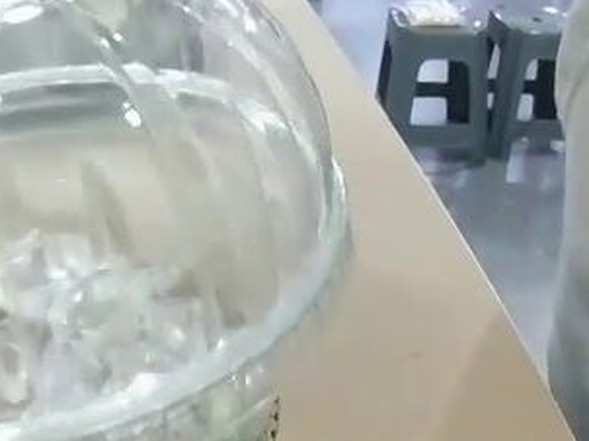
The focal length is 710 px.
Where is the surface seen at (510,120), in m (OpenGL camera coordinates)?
(0.647, 0.300, -2.037)

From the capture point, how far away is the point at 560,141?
82.43 inches

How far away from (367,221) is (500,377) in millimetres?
111

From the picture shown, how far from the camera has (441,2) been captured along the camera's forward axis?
2090 mm

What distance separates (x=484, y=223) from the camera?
186.3 cm

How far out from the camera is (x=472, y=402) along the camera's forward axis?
0.815 ft

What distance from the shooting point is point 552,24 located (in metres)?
2.069

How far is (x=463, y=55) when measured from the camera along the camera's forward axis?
78.27 inches

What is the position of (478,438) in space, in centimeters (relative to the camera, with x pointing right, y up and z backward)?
(6.6, -7.5, -23.5)

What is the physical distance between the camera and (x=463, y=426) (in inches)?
9.45

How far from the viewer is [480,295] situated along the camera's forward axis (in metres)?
0.297

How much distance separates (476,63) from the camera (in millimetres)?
2007

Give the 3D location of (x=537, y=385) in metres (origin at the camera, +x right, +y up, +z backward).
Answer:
(0.094, -0.061, -0.255)
